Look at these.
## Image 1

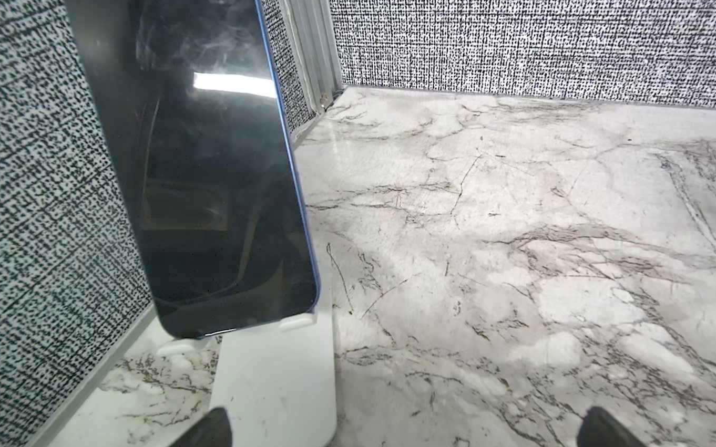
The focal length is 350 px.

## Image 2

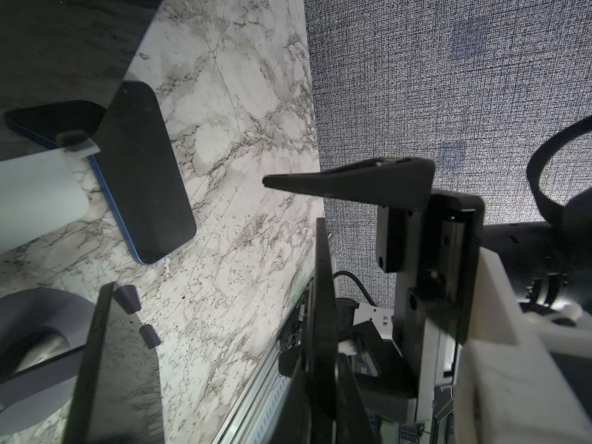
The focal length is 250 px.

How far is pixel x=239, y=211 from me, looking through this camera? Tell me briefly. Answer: About 37.7 centimeters.
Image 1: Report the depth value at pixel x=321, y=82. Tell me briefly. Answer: Looks like 49.7 centimeters.
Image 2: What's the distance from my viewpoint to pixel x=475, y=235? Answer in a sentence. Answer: Its depth is about 11.1 centimeters.
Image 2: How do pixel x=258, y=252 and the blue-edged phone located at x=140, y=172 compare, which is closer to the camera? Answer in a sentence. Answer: Pretty sure it's the blue-edged phone located at x=140, y=172.
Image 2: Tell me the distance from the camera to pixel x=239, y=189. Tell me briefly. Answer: 37.6 centimeters, roughly.
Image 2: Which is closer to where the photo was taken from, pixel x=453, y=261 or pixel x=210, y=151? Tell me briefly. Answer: Pixel x=453, y=261, by the look of it.
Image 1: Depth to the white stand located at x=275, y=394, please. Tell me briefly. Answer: Approximately 19.5 centimeters.
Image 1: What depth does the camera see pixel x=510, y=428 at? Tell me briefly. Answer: Maybe 16.4 centimeters.
